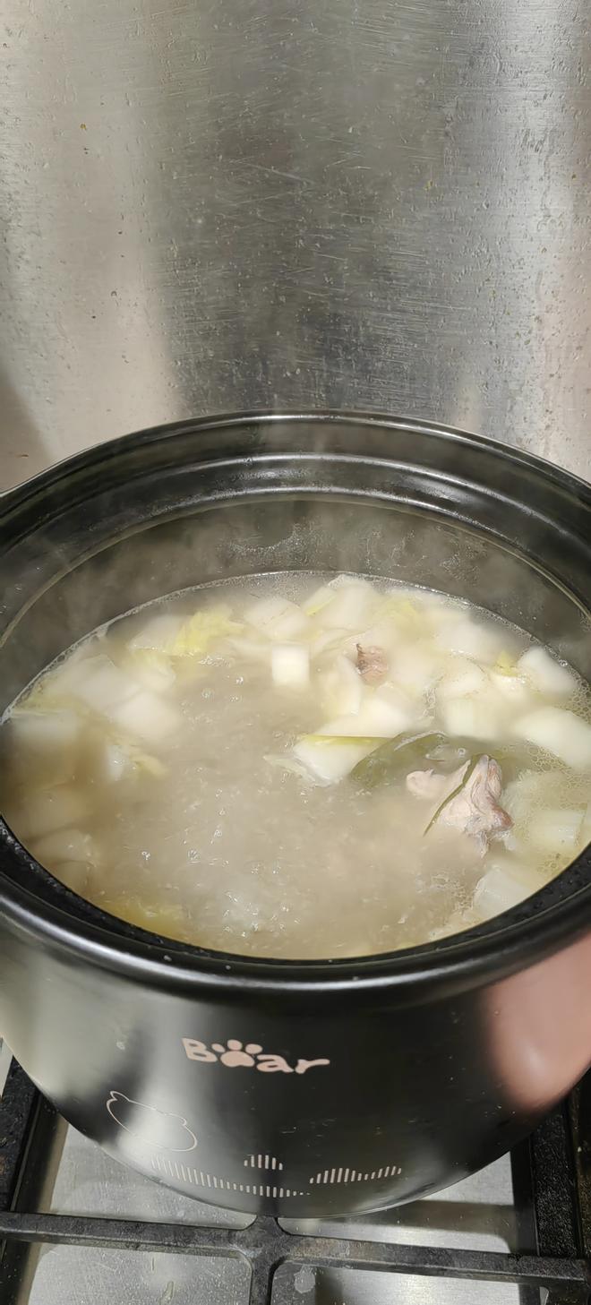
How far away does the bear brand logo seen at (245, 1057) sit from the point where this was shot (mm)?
The distance from the camera to the bear brand logo seen at (245, 1057) is 510 mm.

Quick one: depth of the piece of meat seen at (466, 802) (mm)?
The piece of meat seen at (466, 802) is at a depth of 662 mm.

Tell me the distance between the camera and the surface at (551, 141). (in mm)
The range from the camera to the surface at (551, 141) is 736 mm.

